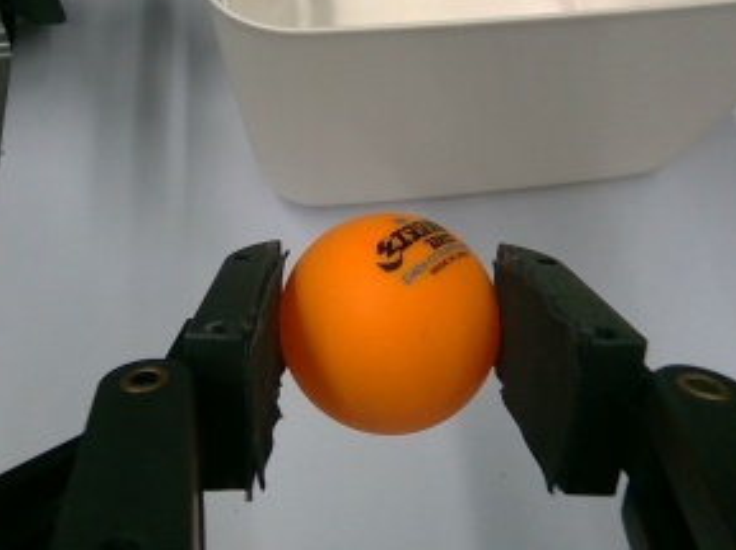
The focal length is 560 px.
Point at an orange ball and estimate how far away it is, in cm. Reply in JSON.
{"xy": [385, 322], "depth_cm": 7.4}
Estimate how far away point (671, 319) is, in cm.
29.5
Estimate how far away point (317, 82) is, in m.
0.202
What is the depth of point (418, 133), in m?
0.243
